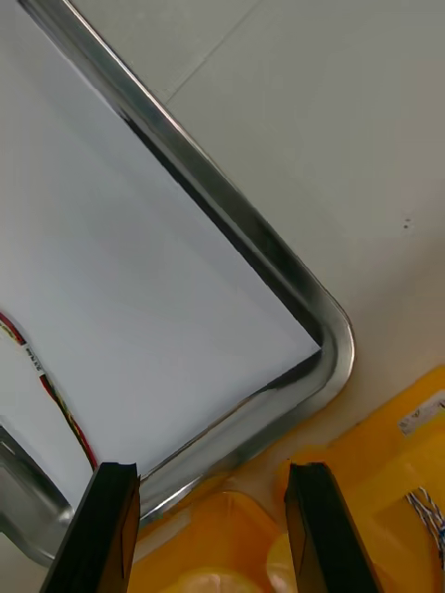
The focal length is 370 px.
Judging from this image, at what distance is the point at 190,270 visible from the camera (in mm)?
216

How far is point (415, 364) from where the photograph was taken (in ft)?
0.700

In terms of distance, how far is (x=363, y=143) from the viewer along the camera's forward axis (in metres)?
0.194

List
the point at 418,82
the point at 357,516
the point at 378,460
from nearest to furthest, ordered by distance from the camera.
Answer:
the point at 357,516 → the point at 418,82 → the point at 378,460

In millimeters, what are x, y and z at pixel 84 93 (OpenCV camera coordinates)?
(-74, -115, 205)

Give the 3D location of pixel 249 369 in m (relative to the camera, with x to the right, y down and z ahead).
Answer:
(0.021, 0.044, 0.221)

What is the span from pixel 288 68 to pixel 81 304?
18.1 centimetres

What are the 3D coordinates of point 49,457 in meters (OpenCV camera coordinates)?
(-0.117, 0.115, 0.258)

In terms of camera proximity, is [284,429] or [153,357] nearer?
[284,429]

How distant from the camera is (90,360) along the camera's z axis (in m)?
0.238

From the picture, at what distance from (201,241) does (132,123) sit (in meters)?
0.075

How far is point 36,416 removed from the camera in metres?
0.252

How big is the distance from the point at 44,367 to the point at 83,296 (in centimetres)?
5.9

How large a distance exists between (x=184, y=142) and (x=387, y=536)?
10.55 inches

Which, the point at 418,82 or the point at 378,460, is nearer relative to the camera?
the point at 418,82

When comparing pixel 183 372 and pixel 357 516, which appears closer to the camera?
pixel 357 516

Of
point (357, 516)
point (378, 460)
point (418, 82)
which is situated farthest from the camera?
point (378, 460)

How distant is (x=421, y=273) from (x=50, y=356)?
0.234m

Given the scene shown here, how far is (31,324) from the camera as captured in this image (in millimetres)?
239

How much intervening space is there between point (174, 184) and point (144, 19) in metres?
0.090

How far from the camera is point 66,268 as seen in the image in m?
0.228

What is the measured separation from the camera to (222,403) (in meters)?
0.230

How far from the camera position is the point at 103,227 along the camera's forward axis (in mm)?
219
